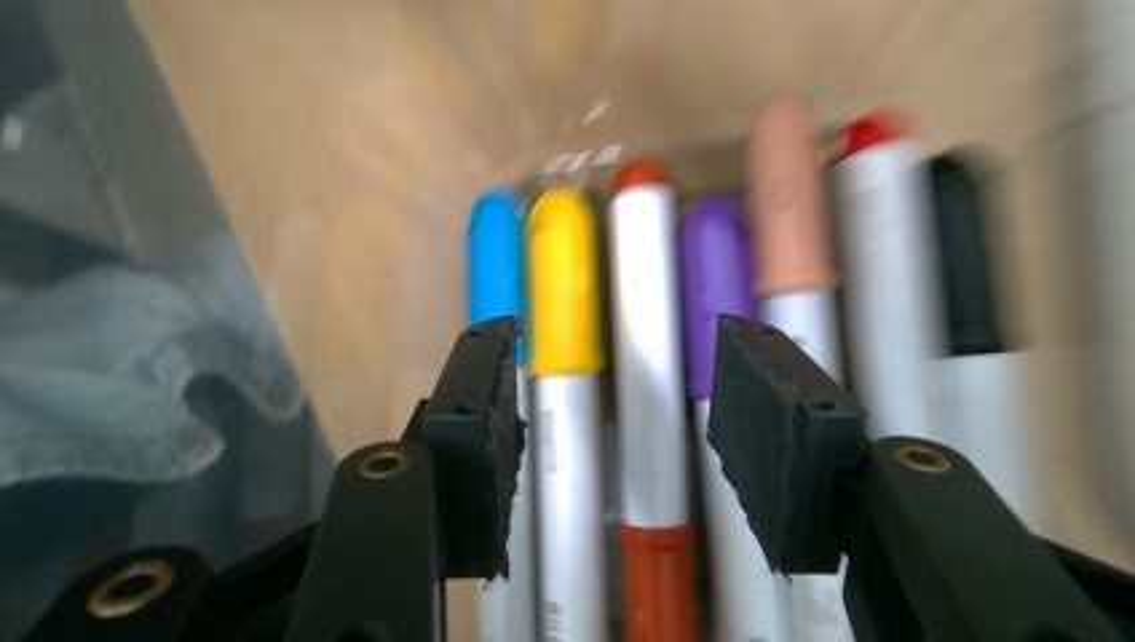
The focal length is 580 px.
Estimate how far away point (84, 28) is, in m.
0.206
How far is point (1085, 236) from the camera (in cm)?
13.4
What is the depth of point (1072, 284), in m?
0.136
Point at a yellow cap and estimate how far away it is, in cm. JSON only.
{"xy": [566, 346], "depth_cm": 13.9}
